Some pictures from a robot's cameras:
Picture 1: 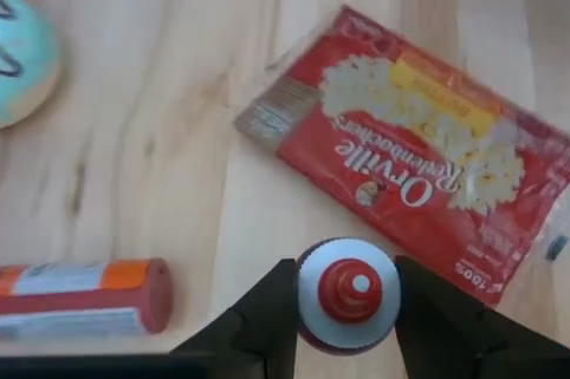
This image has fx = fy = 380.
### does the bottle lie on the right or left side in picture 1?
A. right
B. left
B. left

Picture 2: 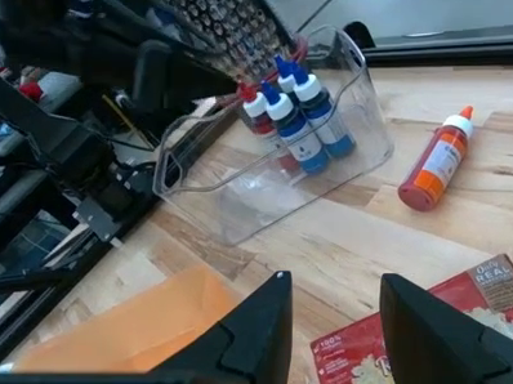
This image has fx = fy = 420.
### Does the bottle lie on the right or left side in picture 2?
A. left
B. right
B. right

